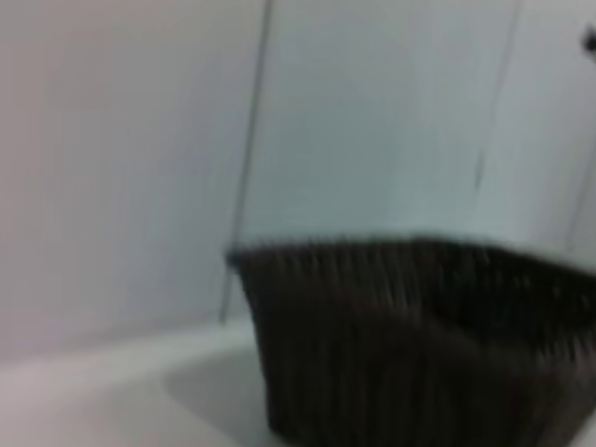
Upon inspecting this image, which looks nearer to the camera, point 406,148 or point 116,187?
point 116,187

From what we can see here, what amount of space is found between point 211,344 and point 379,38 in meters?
0.18

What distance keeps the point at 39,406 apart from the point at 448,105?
28.4 cm

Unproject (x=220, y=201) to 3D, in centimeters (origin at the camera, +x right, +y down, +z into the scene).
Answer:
(-3.6, -1.0, 29.2)

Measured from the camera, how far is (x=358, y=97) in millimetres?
332

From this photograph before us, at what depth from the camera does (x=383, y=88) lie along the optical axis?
34.4 cm

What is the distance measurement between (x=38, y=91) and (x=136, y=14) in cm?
4.7

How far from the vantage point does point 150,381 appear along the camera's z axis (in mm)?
251

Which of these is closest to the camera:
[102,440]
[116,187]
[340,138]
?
[102,440]

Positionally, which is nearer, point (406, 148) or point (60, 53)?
point (60, 53)

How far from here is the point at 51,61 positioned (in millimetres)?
223

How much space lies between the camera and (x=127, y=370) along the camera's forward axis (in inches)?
10.05

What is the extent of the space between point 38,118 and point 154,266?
0.267ft

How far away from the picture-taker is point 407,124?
0.37m

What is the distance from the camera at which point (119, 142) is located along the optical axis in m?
0.25

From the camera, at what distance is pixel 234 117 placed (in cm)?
28.4

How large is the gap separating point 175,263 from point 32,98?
3.73 inches

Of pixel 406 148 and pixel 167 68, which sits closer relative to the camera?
pixel 167 68

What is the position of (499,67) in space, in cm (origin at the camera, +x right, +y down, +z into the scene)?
(13.3, -10.3, 41.9)

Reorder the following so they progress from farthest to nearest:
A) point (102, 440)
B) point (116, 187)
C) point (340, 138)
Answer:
point (340, 138), point (116, 187), point (102, 440)

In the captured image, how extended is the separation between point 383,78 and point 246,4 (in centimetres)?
10.0

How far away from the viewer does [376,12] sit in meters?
0.32

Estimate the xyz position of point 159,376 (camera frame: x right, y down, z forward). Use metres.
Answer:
(-0.056, 0.062, 0.256)
